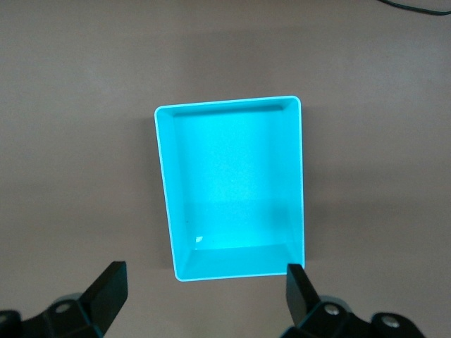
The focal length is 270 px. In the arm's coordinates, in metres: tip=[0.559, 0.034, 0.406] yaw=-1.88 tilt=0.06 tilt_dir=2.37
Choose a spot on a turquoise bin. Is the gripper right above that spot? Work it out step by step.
Turquoise bin: at (230, 154)
Spot straight below the gripper: (224, 166)
Offset right in the picture ≈ 0.012 m
Offset up in the picture ≈ 0.025 m
Picture right, in the arm's axes = (cos(yaw), sin(yaw)) = (cos(-1.88), sin(-1.88)) = (-0.304, -0.953)
Picture up, in the arm's axes = (-sin(yaw), cos(yaw)) = (0.953, -0.304)
Move = offset right · picture right + offset up · picture up = 0.012 · (-0.304, -0.953) + 0.025 · (0.953, -0.304) = (0.020, -0.019) m
Target = tip + move = (0.559, 0.034) + (0.020, -0.019) = (0.579, 0.015) m
Distance to move = √(0.020² + (-0.019)²) = 0.028 m
Lined up (within 0.02 m)? 0.028 ≥ 0.02, so no
